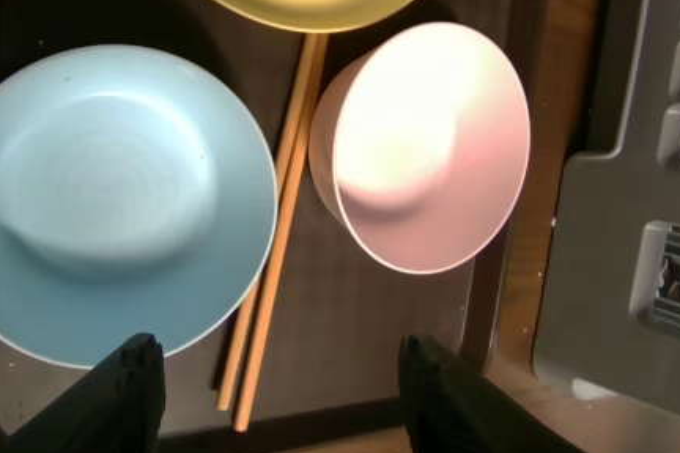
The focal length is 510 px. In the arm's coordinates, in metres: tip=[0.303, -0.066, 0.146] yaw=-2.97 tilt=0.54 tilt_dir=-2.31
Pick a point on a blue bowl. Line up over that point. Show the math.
Blue bowl: pixel (107, 200)
Where the gripper would land: (130, 211)
Error right in the picture ≈ -0.010 m
Error up in the picture ≈ 0.006 m
Picture right, in the arm's axes = (cos(yaw), sin(yaw)) = (cos(-2.97), sin(-2.97)) = (-0.985, -0.171)
Picture up, in the arm's axes = (-sin(yaw), cos(yaw)) = (0.171, -0.985)
Move = error right × picture right + error up × picture up = -0.010 × (-0.985, -0.171) + 0.006 × (0.171, -0.985) = (0.011, -0.004) m
Target = tip + move = (0.303, -0.066) + (0.011, -0.004) = (0.314, -0.070) m
Distance to move = √(0.011² + (-0.004)²) = 0.012 m
Lined up before the move (within 0.02 m)? 0.012 < 0.02, so yes
